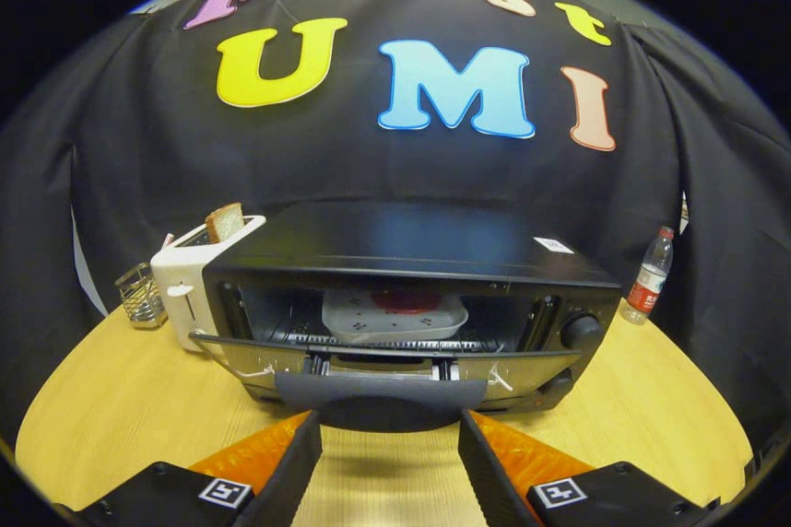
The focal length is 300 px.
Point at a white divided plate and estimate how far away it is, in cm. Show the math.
Position in the image: (362, 321)
Edges: (322, 315), (464, 321)
Size in the image = sqrt((464 - 322)^2 + (321 - 315)^2) = 142 px
Physical size: about 13.8 cm
Depth = focal length * physical size / size in the image = 300 * 13.8 / 142 = 29.2 cm
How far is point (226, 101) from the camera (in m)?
0.456
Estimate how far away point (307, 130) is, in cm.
53.5
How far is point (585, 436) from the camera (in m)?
0.250
